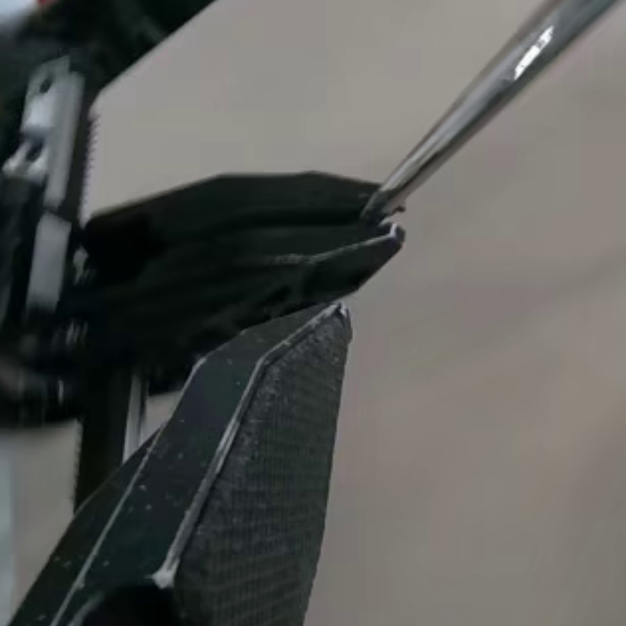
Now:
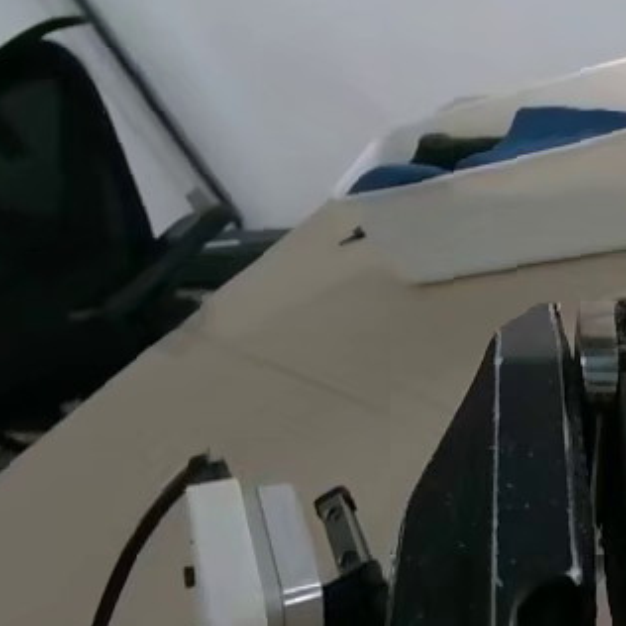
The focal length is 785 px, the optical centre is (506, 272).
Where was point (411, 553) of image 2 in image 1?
on the gripper
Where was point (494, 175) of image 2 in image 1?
out of view
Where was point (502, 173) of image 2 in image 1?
out of view
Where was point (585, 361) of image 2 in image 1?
on the gripper
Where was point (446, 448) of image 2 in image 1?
on the gripper
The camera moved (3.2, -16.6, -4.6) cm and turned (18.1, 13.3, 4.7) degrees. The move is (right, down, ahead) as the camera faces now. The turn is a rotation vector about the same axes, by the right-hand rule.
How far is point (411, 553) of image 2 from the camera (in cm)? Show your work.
Same point in image 1: it moves with the camera, so can't triangulate
Depth by eye ≈ 6.0 cm
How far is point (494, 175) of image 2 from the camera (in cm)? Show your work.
Same point in image 1: out of view, so can't triangulate
Depth by eye ≈ 47.6 cm
